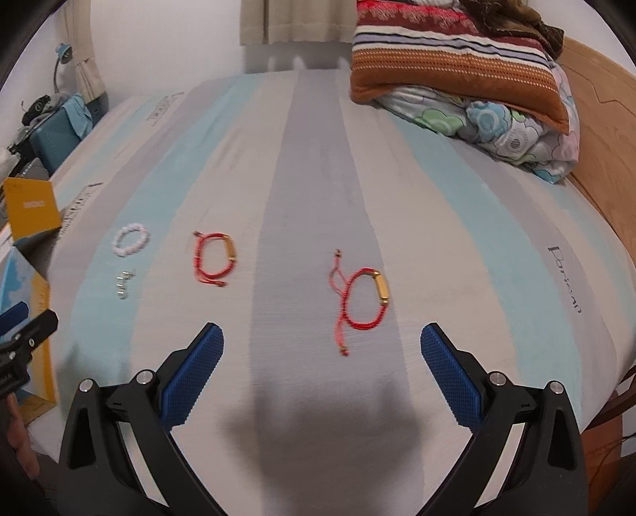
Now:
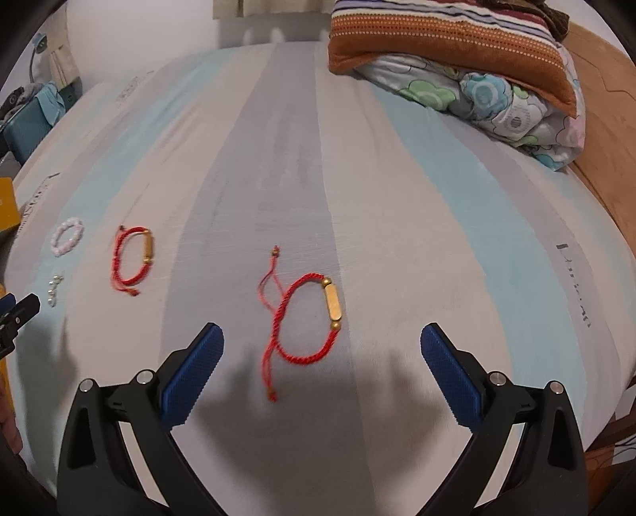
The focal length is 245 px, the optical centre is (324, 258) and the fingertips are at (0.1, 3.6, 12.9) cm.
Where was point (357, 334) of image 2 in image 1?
[400, 309]
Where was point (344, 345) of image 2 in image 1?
[392, 316]
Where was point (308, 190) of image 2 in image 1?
[354, 209]
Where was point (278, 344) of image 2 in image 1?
[346, 316]
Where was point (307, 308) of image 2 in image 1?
[364, 292]
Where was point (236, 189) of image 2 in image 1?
[297, 206]
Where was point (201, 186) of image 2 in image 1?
[267, 202]
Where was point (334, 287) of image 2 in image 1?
[382, 276]
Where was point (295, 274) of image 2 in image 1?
[353, 268]
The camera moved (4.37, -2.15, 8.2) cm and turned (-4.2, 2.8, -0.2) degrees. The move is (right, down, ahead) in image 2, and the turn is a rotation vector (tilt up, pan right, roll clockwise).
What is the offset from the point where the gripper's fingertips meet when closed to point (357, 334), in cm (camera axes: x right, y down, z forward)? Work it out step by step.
In image 1: (400, 309)
Lens distortion: small
Without the rotation = (400, 309) rotated by (4.2, -2.8, 0.2) degrees = (386, 290)
Parallax in y = 290 - 334 = -44 px
Pixels from centre = 290 - 258 = 32 px
Depth = (focal length * move down - pixels from centre * move ahead) / parallax = (245 * (-2.15) - 32 * 8.2) / (-44) = (-526.75 - 262.4) / (-44) = -789.15 / (-44) = 17.9 cm
Right of the camera: about 2.5 cm
Down from the camera: about 5.8 cm
Offset = (right, down, depth) - fingertips = (2.5, 5.8, 17.9) - (0.1, 3.6, 12.9) = (2.4, 2.2, 5.0) cm
Would closing now pinch that exact spot? no
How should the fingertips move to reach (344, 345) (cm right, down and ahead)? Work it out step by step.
In image 1: (392, 316)
Lens distortion: small
Without the rotation = (392, 316) rotated by (4.2, -2.8, 0.2) degrees = (378, 297)
Parallax in y = 297 - 345 = -48 px
Pixels from centre = 297 - 258 = 39 px
Depth = (focal length * move down - pixels from centre * move ahead) / parallax = (245 * (-2.15) - 39 * 8.2) / (-48) = (-526.75 - 319.8) / (-48) = -846.55 / (-48) = 17.6 cm
Right of the camera: about 1.5 cm
Down from the camera: about 6.6 cm
Offset = (right, down, depth) - fingertips = (1.5, 6.6, 17.6) - (0.1, 3.6, 12.9) = (1.4, 3.0, 4.7) cm
Would closing now pinch that exact spot? no
